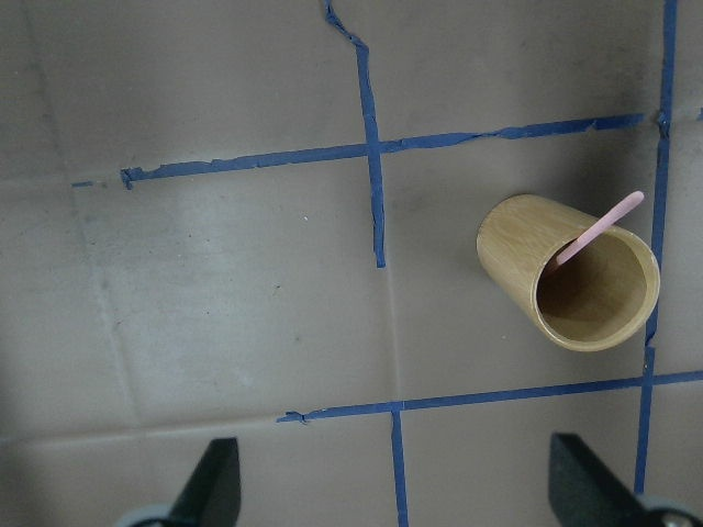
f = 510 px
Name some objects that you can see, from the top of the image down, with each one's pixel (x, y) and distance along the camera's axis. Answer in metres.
pink stick: [635, 199]; 0.291 m
bamboo cup: [597, 300]; 0.364 m

